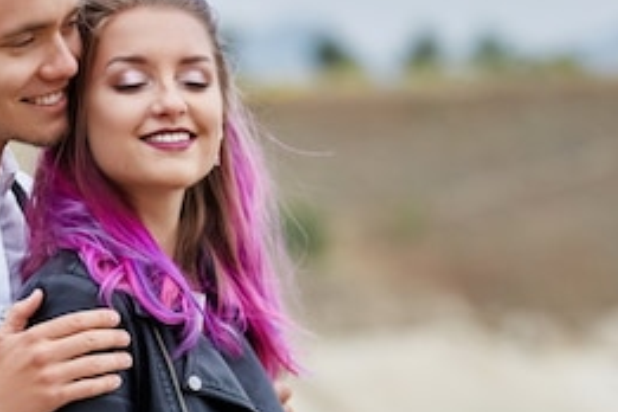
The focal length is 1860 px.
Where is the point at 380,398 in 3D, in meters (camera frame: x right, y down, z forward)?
(0.93, 2.53, 24.30)

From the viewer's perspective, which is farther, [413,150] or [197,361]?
[413,150]

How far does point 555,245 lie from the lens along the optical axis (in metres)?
34.1

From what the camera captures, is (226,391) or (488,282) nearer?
(226,391)

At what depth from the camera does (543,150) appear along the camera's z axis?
124ft

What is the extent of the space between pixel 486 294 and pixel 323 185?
4677 mm

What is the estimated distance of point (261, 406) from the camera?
3744mm

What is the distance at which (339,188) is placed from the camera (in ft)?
118

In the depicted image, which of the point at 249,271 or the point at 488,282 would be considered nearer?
the point at 249,271

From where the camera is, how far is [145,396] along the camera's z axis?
11.7 feet

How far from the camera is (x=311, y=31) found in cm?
4459

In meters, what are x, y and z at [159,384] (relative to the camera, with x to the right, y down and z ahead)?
(-0.29, 0.34, 3.56)

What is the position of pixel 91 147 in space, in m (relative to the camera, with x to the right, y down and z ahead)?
(-0.45, -0.12, 3.85)

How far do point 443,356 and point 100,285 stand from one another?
22961 mm

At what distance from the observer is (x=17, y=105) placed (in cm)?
378

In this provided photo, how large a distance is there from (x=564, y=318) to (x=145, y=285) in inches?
1126

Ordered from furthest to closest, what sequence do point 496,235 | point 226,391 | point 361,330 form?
point 496,235 → point 361,330 → point 226,391

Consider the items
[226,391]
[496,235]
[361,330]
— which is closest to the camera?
[226,391]

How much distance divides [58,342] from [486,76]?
123ft

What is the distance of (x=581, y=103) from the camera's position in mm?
39373

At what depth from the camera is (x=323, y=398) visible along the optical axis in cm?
2380

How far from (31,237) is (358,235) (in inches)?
1195
